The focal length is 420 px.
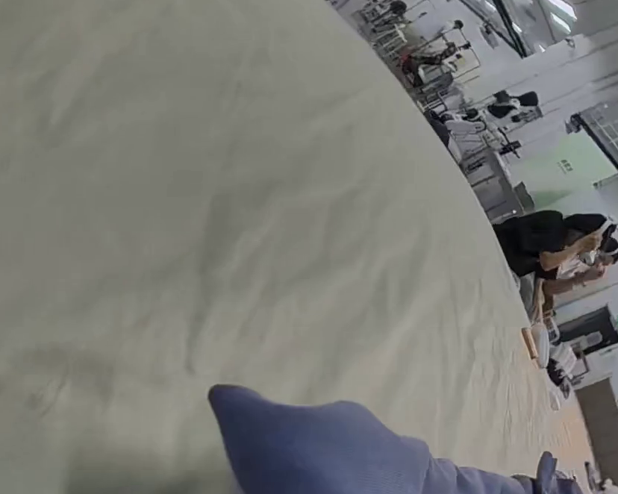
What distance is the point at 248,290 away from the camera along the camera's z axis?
0.541 feet

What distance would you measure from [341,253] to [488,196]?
6.34 metres

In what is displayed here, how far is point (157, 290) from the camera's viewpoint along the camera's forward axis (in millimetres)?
130

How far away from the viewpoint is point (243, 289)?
163mm

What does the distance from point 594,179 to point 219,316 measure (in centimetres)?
586.8

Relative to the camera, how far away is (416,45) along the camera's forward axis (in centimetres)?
753.9

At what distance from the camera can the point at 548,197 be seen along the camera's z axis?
496.0 centimetres

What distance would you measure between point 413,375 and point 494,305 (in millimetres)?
414

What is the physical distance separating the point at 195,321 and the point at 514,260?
2.23 m

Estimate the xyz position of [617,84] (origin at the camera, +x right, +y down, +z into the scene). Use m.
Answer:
(5.125, -3.309, 5.962)

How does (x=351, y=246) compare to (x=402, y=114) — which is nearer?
(x=351, y=246)

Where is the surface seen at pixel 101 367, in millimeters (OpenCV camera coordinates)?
(-57, 29, 104)

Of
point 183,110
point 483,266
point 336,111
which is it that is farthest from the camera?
point 483,266

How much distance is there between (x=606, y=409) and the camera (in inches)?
107.82

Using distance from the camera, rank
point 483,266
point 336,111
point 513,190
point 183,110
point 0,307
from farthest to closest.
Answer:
1. point 513,190
2. point 483,266
3. point 336,111
4. point 183,110
5. point 0,307

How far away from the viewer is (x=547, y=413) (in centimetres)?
62.7

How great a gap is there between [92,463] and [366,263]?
0.20 meters

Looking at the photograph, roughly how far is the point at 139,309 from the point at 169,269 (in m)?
0.02

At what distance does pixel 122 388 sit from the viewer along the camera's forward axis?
10.6 centimetres

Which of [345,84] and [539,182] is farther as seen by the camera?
[539,182]

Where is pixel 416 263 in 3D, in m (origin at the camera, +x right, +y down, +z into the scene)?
(0.091, 0.012, 0.355)

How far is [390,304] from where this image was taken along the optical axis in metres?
0.27

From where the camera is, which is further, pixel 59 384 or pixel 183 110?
pixel 183 110
